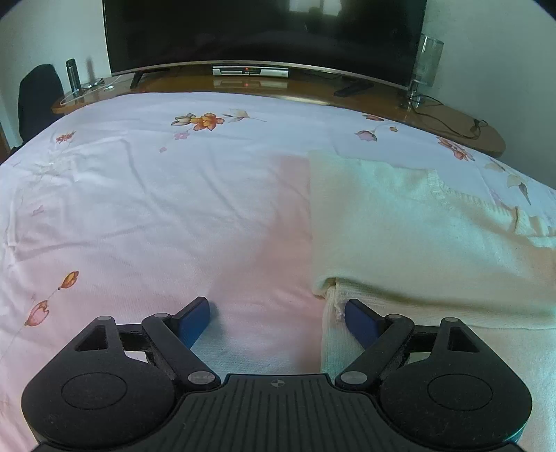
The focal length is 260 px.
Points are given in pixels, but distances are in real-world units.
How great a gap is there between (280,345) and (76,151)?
35.9 cm

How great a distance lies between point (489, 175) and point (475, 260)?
235 millimetres

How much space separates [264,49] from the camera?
690mm

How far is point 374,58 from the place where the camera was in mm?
624

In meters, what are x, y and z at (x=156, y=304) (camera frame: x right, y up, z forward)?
(-0.076, -0.040, 0.147)

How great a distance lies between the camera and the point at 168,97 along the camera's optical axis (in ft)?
1.254

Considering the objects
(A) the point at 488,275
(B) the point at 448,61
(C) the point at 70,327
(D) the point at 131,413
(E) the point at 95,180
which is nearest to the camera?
(D) the point at 131,413

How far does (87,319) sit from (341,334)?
0.162 meters

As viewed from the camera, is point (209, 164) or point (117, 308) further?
point (209, 164)

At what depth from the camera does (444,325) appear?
0.082 metres

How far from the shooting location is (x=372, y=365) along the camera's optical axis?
0.219 ft

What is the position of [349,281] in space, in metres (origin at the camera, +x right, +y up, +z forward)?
(0.046, -0.026, 0.161)

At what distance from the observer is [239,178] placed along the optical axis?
23.4 cm

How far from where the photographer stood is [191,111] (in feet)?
1.104

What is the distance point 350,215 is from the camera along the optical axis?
20.3cm

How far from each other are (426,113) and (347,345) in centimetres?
87.8

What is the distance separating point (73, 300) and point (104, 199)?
108 mm

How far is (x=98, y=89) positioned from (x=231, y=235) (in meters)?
1.281

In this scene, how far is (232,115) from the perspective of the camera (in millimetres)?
330

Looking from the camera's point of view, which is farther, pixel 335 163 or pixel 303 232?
pixel 335 163

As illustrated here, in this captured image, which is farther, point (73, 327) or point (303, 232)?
point (303, 232)

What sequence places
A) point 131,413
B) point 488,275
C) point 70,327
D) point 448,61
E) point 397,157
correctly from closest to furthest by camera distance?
1. point 131,413
2. point 70,327
3. point 488,275
4. point 397,157
5. point 448,61

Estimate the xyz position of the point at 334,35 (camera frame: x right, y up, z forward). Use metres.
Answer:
(0.175, 0.632, 0.601)
